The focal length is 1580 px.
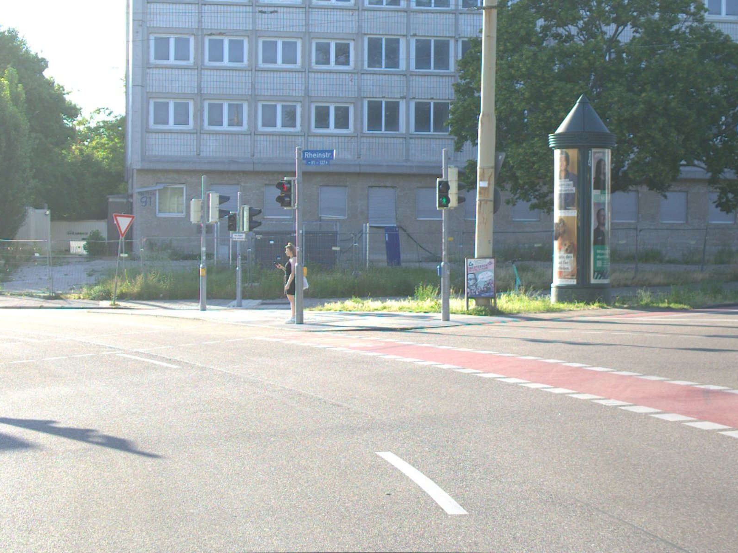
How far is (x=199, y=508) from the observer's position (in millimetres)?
9456

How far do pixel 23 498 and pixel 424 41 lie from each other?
59.8m

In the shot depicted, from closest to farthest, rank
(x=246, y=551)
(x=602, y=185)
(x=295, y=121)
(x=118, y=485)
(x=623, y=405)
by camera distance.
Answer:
(x=246, y=551) → (x=118, y=485) → (x=623, y=405) → (x=602, y=185) → (x=295, y=121)

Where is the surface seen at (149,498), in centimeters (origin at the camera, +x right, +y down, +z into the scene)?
(-138, 138, 990)

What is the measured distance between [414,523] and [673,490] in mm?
1905

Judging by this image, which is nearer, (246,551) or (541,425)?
(246,551)

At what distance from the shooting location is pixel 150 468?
11176mm

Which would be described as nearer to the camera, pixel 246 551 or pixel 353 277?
pixel 246 551

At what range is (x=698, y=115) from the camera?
165ft

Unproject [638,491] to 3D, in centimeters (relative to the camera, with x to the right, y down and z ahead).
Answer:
(171, 136, 1005)

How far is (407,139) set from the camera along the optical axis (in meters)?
68.4

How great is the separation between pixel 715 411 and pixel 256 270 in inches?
1579

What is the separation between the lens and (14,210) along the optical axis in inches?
2629

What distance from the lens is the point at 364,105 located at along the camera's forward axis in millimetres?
68227

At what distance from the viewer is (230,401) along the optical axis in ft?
52.0

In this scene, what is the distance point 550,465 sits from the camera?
11259 mm

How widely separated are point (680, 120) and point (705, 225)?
71.0 ft

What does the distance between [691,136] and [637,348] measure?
92.3 feet

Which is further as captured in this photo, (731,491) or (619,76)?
(619,76)

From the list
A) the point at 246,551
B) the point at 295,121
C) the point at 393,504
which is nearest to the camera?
the point at 246,551

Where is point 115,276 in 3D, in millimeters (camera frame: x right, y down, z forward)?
(-9262, -16, 57617)

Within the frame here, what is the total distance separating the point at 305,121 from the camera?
67.9 meters

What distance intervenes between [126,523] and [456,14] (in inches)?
2412
